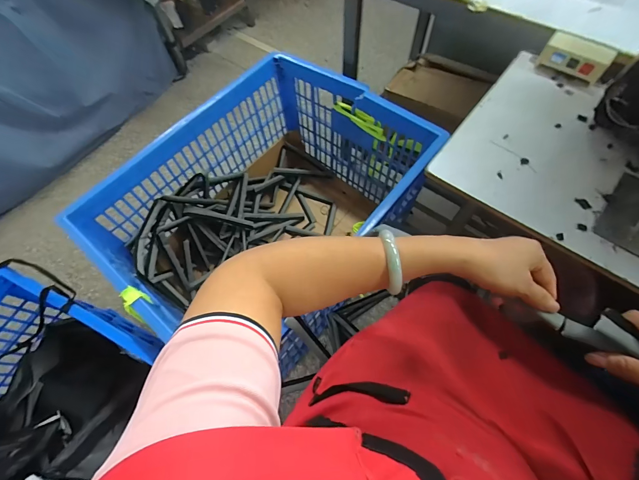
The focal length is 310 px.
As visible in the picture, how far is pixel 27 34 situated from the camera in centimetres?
113.7

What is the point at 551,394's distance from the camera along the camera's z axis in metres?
0.51

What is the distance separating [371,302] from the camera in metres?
1.10

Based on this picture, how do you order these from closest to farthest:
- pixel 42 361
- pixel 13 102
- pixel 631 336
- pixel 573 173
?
pixel 631 336 → pixel 573 173 → pixel 42 361 → pixel 13 102

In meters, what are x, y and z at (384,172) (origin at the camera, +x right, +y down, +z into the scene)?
(0.224, -0.234, 1.079)

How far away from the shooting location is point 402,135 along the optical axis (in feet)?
2.95

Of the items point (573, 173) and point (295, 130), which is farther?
point (295, 130)

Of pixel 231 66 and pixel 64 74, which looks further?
pixel 231 66

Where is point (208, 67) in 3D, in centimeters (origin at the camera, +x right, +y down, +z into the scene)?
(-61.0, -94.6, 170.5)

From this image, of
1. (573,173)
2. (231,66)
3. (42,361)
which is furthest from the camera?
(231,66)

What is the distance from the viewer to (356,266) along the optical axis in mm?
313

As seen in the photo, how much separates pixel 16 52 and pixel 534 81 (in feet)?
5.45

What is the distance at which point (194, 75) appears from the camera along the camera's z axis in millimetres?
1661

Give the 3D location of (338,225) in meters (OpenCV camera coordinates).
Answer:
(0.077, -0.057, 1.226)

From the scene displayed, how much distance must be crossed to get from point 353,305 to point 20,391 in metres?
0.98

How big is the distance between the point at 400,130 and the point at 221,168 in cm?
60.0

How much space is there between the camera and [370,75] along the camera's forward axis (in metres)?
1.78

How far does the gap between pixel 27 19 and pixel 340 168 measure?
124.8 cm

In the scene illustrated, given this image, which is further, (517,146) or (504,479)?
(517,146)

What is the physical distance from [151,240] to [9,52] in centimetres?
93.5

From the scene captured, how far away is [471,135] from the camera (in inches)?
21.23

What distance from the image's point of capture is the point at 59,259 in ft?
4.08
